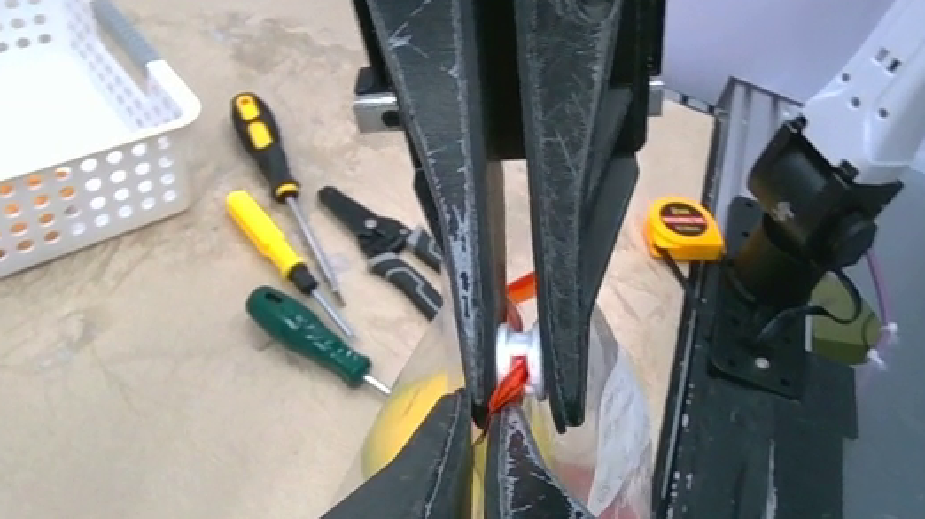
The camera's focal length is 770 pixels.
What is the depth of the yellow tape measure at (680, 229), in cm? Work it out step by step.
True size ≈ 6.0 cm
Opposite edges: (644, 229), (718, 229)
Size in the image = 718 - 644 = 74 px
Depth = focal length * true size / size in the image = 770 * 6.0 / 74 = 62.4 cm
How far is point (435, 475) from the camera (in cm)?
10.1
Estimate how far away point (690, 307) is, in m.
0.58
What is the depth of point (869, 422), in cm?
54.0
